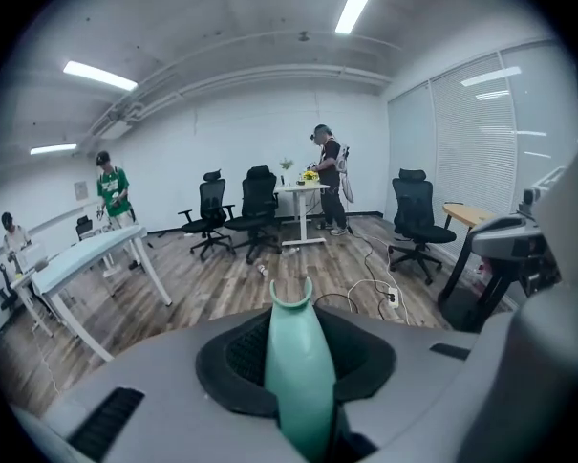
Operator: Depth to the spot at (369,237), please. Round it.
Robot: 1.97 m.
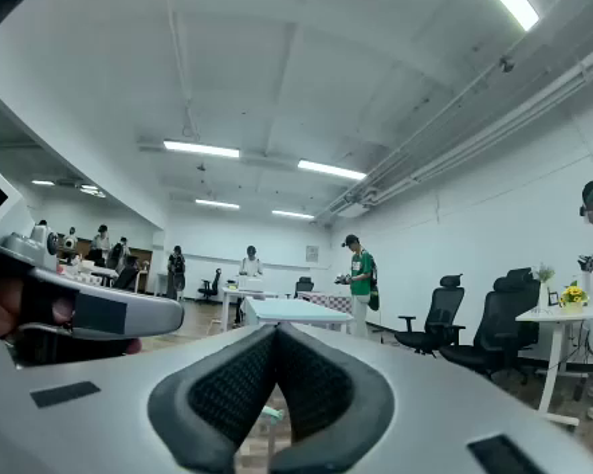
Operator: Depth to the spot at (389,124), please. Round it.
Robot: 3.03 m.
